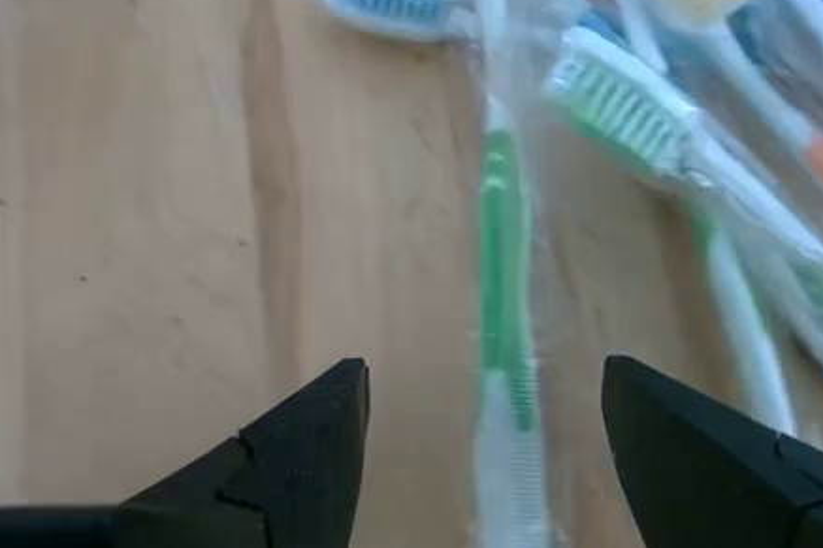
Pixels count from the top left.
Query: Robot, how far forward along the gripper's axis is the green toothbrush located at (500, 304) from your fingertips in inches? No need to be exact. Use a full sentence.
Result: The forward distance from the fingertips along the gripper's axis to the green toothbrush located at (500, 304) is 1 inch.
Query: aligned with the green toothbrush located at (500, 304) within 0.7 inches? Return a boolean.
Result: True
